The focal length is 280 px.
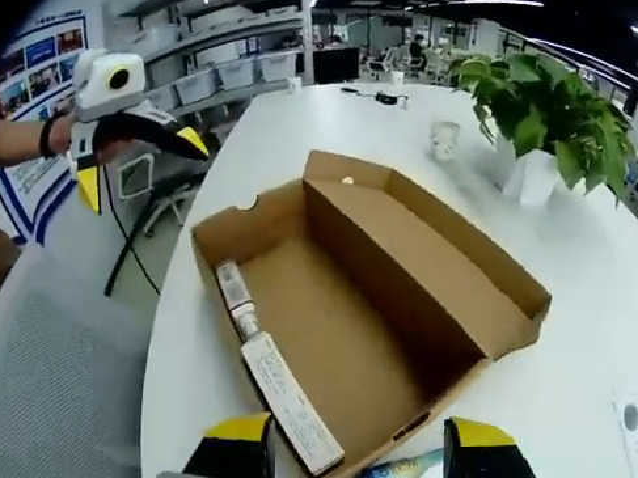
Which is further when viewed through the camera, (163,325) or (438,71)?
(438,71)

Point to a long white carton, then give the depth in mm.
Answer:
(292,400), 171 mm

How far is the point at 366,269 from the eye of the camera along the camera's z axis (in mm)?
282

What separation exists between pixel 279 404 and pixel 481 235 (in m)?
0.291

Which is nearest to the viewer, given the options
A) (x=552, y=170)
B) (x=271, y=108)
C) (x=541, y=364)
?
(x=541, y=364)

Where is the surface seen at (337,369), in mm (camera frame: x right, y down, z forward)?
(16, 124, 242)

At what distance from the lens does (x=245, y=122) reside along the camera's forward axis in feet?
2.947

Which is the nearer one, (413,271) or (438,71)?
(413,271)

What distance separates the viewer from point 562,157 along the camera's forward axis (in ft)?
0.927

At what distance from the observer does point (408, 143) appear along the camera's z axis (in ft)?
2.082

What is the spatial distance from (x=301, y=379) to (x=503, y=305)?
0.729ft

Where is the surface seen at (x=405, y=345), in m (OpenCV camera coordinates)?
(0.086, 0.106, 0.253)

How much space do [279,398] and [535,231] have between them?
471 mm

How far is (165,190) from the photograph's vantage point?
6.405 feet

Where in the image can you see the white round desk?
(607, 296)

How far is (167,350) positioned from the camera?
28.1 cm

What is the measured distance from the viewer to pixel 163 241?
5.774ft

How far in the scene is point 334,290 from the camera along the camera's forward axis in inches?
12.43

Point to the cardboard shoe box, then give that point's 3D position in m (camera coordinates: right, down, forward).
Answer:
[366,308], at (0.051, 0.076, 0.292)

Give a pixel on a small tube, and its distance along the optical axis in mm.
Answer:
[233,297], 290 mm

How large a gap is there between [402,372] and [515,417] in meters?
0.131
